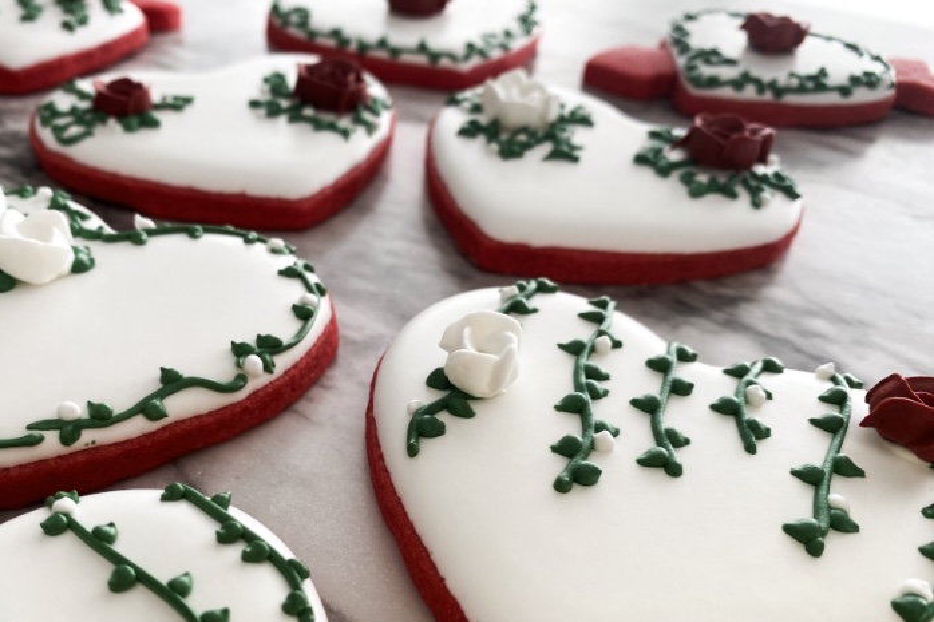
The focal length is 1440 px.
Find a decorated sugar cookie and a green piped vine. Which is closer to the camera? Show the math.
Decorated sugar cookie: pixel (604, 187), depth ≈ 29.0 cm
Green piped vine: pixel (170, 597), depth ≈ 20.8 cm
Comparison: 20.8 < 29.0
Closer to the camera: green piped vine
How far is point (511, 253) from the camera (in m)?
0.29
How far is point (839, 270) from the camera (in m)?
0.30
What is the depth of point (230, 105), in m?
0.31
